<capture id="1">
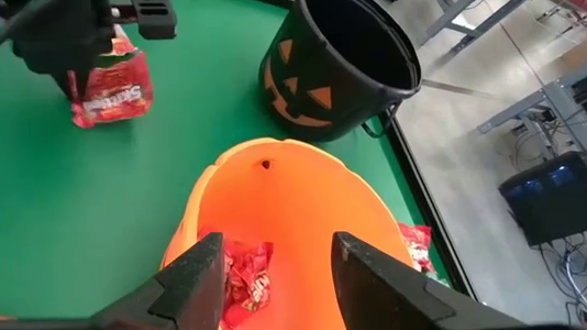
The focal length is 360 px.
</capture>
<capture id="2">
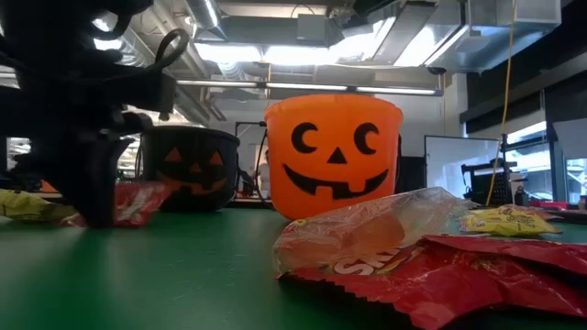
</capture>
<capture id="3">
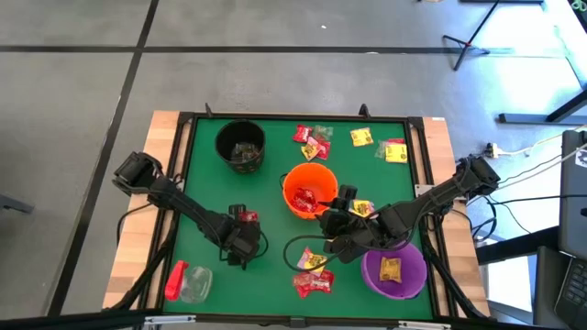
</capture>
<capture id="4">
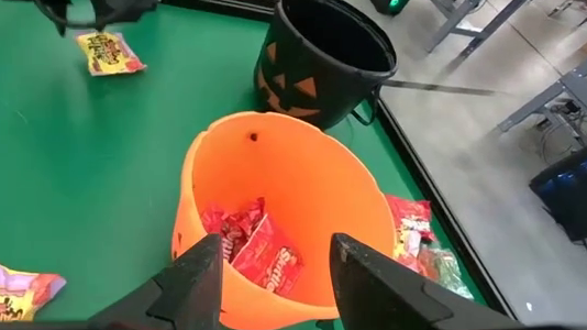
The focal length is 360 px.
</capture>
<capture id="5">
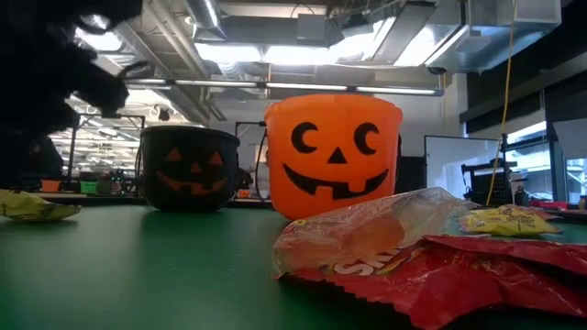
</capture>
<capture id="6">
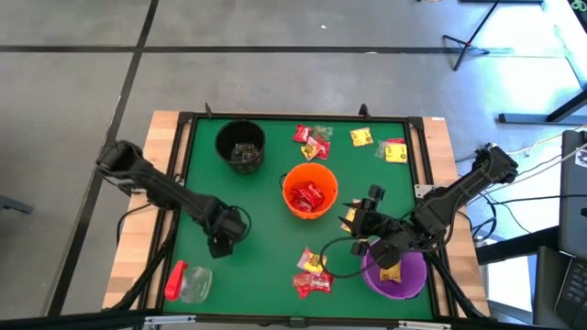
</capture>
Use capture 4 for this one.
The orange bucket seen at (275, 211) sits two hundred seventy-one millimetres from the gripper's fingertips.
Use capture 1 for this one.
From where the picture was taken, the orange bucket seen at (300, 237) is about three hundred twenty-four millimetres away.
